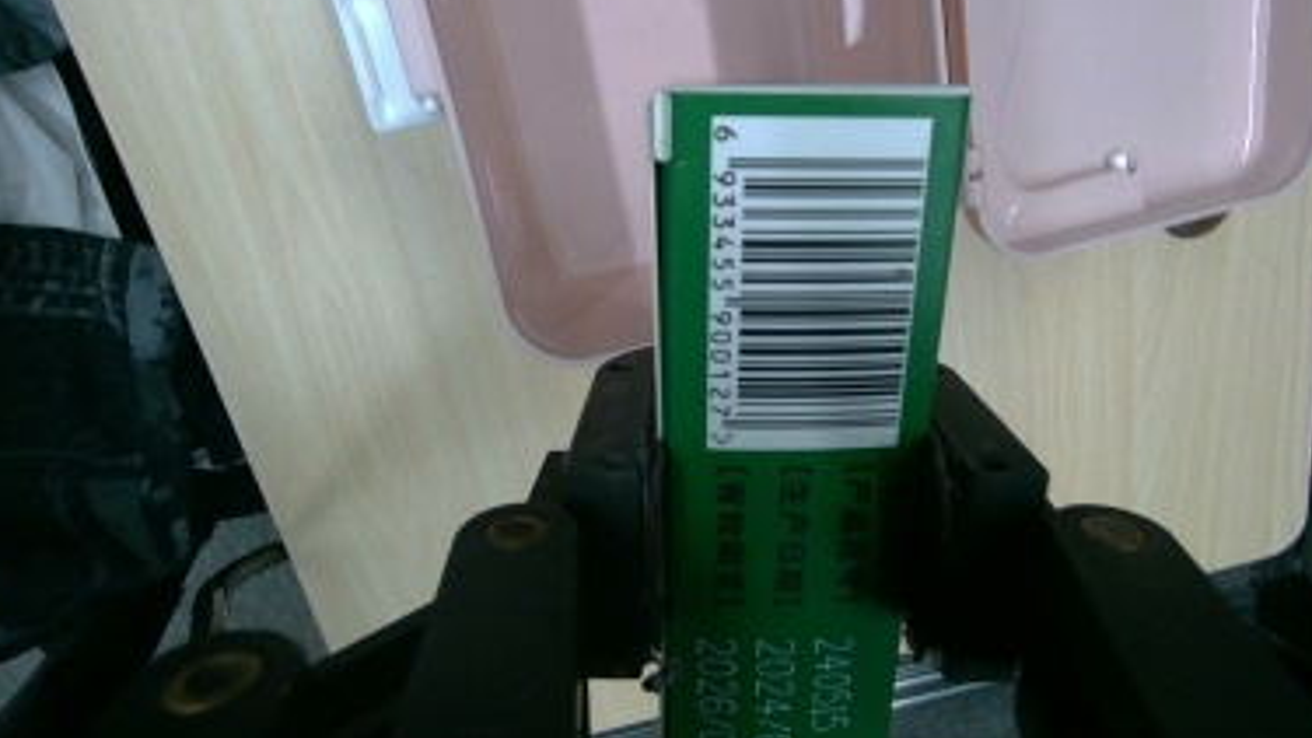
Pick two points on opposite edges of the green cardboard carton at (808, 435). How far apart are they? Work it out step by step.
True size ~ 2.9 cm
Edges: (659, 435), (928, 435)
Size in the image = 928 - 659 = 269 px
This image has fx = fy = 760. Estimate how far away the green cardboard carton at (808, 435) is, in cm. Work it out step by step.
Depth = focal length * true size / size in the image = 760 * 2.9 / 269 = 8.2 cm
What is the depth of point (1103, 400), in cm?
44.0
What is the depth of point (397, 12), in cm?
21.9
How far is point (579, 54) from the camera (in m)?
0.344
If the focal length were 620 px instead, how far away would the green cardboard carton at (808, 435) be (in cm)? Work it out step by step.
Depth = focal length * true size / size in the image = 620 * 2.9 / 269 = 6.7 cm
